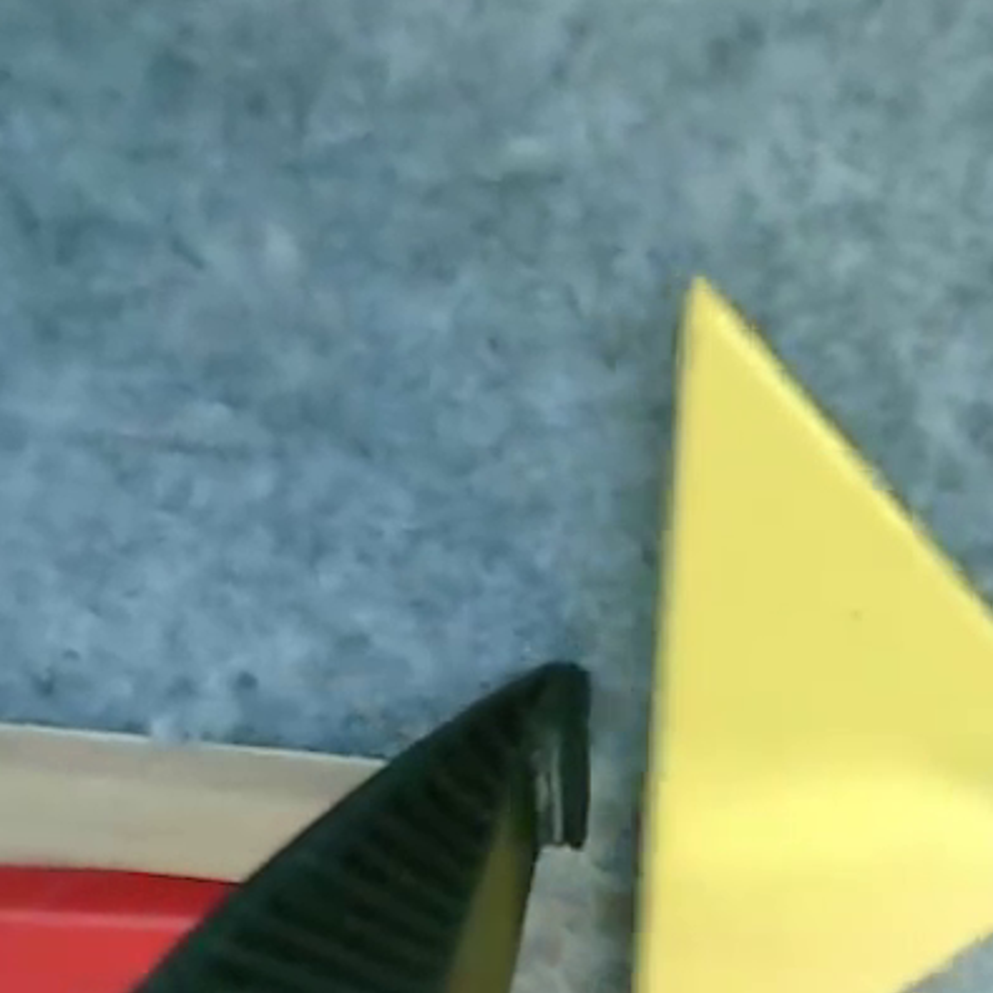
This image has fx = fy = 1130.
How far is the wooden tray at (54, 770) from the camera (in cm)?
11.0
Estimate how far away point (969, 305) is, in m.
0.10
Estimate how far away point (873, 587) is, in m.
0.10
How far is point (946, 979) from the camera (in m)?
0.13
